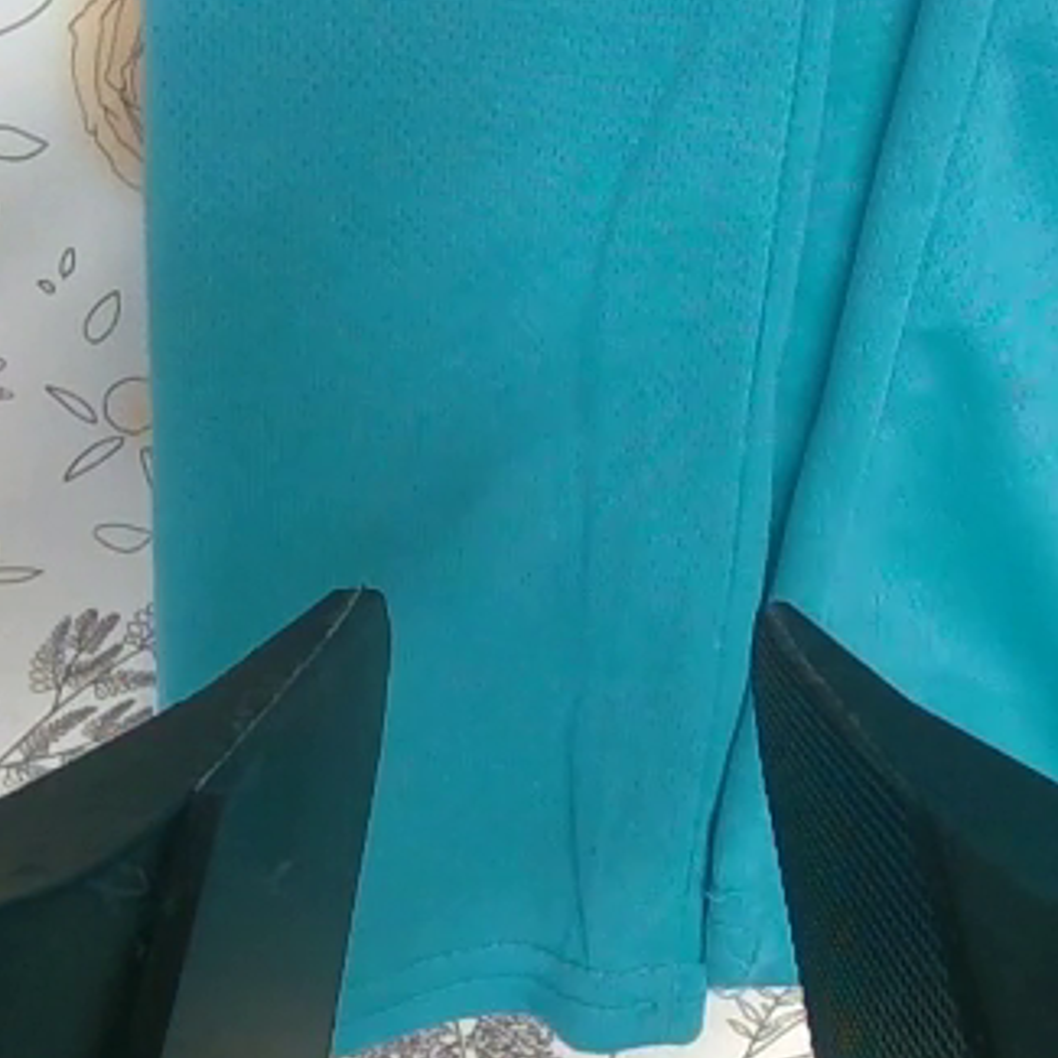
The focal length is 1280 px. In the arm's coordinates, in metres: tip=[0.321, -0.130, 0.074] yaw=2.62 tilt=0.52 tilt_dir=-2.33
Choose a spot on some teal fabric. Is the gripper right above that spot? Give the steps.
Teal fabric: pixel (955, 164)
Where the gripper would land: (517, 454)
Offset right in the image ≈ 0.066 m
Offset up in the image ≈ 0.044 m
Image right, in the arm's axes = (cos(yaw), sin(yaw)) = (cos(2.62), sin(2.62)) = (-0.867, 0.498)
Image up, in the arm's axes = (-sin(yaw), cos(yaw)) = (-0.498, -0.867)
Move = offset right · image right + offset up · image up = 0.066 · (-0.867, 0.498) + 0.044 · (-0.498, -0.867) = (-0.079, -0.005) m
Goal = tip + move = (0.321, -0.130) + (-0.079, -0.005) = (0.242, -0.135) m
Length of the move = √((-0.079)² + (-0.005)²) = 0.079 m
Lined up (within 0.02 m)? 0.079 ≥ 0.02, so no
